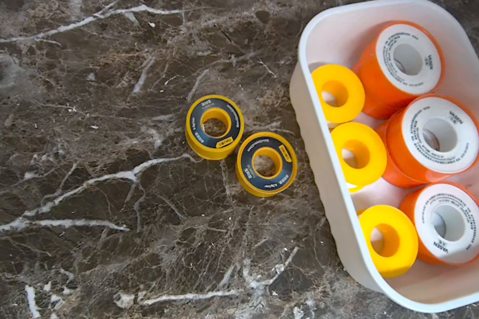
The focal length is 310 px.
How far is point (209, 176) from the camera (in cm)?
29.6
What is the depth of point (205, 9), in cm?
34.0
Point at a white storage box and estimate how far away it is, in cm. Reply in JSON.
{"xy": [433, 287], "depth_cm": 25.4}
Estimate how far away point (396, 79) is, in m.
0.282
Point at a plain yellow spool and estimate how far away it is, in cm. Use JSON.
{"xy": [384, 218], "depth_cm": 27.4}
